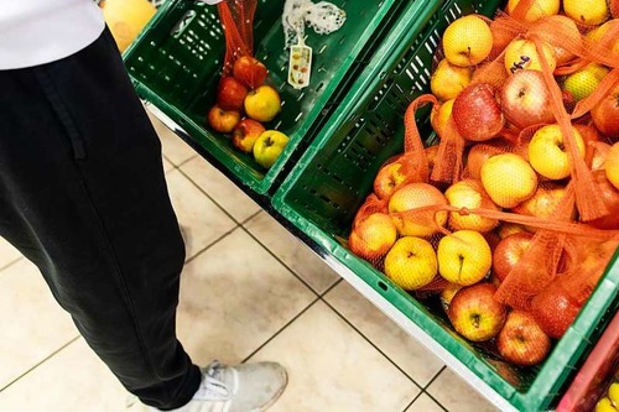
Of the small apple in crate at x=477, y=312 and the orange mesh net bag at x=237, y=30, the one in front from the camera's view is the small apple in crate.
